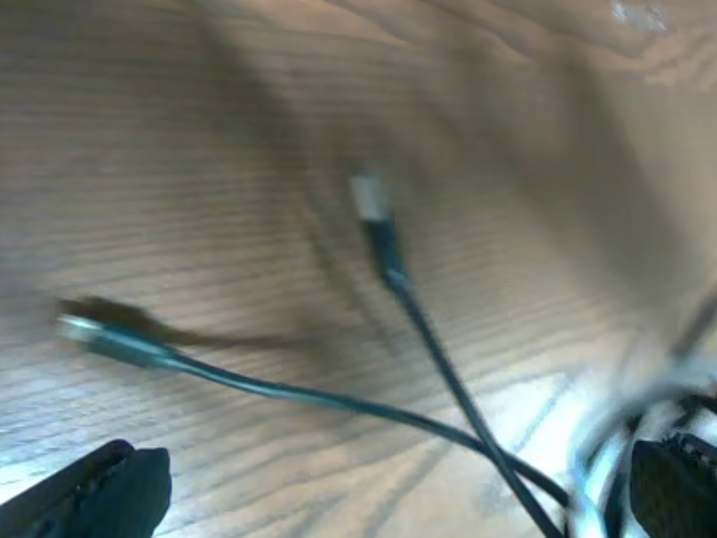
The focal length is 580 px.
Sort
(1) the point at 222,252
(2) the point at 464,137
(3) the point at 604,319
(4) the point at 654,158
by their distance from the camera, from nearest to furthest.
1. (1) the point at 222,252
2. (2) the point at 464,137
3. (3) the point at 604,319
4. (4) the point at 654,158

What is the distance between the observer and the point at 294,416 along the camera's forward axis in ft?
0.706

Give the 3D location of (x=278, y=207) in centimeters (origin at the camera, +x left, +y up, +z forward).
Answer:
(2.8, 2.2, 20.9)

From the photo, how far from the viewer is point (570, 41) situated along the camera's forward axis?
334mm

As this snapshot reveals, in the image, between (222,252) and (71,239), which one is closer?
(71,239)

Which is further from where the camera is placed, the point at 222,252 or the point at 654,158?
the point at 654,158

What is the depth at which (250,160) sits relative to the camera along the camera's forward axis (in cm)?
20.1

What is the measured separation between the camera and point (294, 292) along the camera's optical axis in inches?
8.44

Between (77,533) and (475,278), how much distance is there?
0.225 metres

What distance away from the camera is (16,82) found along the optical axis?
15.7cm

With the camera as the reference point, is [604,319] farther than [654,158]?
No

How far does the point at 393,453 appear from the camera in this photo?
248mm

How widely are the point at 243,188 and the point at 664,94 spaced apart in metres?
0.371

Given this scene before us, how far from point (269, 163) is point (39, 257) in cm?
7.9

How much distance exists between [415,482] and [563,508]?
13.4cm

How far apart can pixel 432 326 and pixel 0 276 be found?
167 mm

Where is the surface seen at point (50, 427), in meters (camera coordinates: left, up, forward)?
(0.084, -0.044, 0.164)

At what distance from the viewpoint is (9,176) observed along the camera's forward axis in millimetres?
157

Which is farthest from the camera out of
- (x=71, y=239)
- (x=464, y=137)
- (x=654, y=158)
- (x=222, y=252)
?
(x=654, y=158)

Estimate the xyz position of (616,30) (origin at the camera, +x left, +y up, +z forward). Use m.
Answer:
(-0.174, 0.160, 0.372)

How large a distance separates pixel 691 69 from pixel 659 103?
77mm

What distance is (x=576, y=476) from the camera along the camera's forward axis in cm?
34.4

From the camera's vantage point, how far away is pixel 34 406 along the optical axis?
0.529 ft
